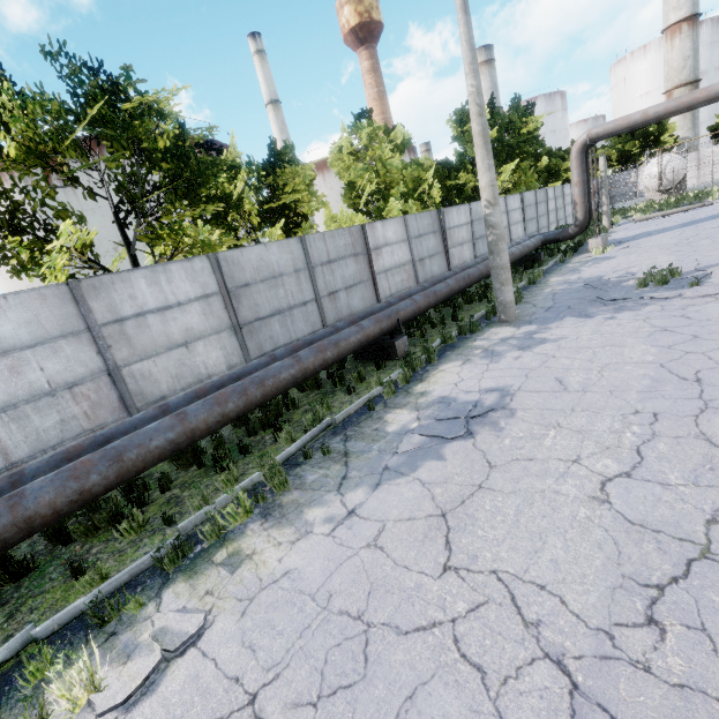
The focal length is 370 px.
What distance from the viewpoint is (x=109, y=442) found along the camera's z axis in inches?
223

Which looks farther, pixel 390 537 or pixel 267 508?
pixel 267 508

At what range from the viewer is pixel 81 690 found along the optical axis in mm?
3087

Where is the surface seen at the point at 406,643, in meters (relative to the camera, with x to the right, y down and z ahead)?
(0.37, 2.22, 2.90)

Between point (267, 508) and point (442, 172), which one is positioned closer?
point (267, 508)

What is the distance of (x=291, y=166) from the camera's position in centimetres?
1426

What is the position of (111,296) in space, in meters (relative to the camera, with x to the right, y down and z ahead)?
(-5.01, -1.29, 7.45)

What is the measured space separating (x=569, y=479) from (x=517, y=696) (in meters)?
2.30

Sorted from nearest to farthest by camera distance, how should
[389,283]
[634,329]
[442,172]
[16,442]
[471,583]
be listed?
[471,583], [16,442], [634,329], [389,283], [442,172]

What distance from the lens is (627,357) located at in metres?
6.53

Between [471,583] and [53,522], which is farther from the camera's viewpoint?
[53,522]

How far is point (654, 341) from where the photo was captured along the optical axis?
22.5ft

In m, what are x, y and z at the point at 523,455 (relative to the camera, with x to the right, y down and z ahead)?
(2.08, 1.22, 4.70)

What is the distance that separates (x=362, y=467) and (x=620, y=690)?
3.46 m

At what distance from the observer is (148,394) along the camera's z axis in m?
7.97

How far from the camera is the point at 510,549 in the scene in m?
3.45

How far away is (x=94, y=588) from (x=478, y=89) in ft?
38.1

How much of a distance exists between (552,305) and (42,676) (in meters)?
12.2

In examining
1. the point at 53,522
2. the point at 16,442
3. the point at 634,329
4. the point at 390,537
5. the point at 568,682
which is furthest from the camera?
the point at 634,329

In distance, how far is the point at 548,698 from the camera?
2362mm

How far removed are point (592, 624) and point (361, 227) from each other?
12.1 meters

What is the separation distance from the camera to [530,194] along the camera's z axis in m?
26.0

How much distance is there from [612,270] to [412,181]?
11553mm
